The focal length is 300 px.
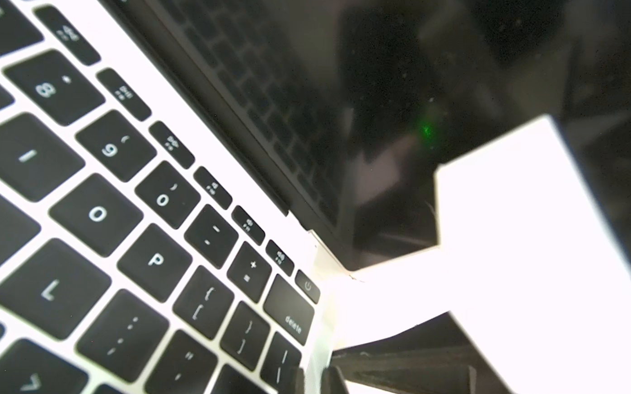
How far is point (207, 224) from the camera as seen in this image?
0.10 m

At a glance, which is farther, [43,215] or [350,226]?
[350,226]

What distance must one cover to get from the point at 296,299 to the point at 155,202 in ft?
0.22

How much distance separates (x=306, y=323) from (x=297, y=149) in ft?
0.23

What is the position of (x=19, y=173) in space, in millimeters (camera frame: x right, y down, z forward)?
(-68, -5, 69)

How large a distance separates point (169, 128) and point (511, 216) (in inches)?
3.97

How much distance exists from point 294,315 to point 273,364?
0.02m

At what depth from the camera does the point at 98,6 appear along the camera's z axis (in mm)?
97

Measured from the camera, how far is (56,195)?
0.07 metres

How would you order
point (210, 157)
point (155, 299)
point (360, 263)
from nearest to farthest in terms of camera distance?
point (155, 299)
point (210, 157)
point (360, 263)

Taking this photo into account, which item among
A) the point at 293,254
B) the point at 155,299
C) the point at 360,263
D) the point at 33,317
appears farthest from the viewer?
the point at 360,263

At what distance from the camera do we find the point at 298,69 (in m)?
0.10

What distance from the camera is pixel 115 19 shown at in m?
0.10

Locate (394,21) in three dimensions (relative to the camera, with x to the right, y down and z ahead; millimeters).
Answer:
(21, -44, 85)

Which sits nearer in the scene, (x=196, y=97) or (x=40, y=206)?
(x=40, y=206)

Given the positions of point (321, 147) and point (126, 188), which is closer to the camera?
point (126, 188)

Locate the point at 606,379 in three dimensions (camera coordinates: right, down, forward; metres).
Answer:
(0.039, 0.023, 0.040)

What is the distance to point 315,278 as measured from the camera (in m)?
0.14

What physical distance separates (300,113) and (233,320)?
0.07 metres

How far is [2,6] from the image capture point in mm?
77

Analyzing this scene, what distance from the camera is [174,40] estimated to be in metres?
0.11

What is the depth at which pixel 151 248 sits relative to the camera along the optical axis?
0.09m

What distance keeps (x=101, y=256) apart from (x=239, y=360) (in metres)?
0.05
